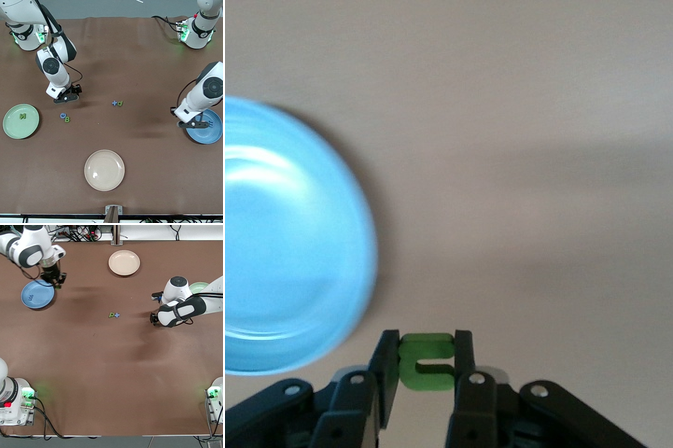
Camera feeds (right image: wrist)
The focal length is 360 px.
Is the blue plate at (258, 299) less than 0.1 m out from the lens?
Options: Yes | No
No

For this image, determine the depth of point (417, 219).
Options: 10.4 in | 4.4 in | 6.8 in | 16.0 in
10.4 in

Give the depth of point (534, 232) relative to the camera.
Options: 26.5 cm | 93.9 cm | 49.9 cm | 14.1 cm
26.5 cm

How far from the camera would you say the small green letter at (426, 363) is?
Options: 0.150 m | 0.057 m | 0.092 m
0.150 m

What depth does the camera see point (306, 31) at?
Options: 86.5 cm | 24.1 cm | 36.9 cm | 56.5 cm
24.1 cm

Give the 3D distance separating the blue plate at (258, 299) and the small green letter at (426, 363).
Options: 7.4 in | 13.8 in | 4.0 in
7.4 in

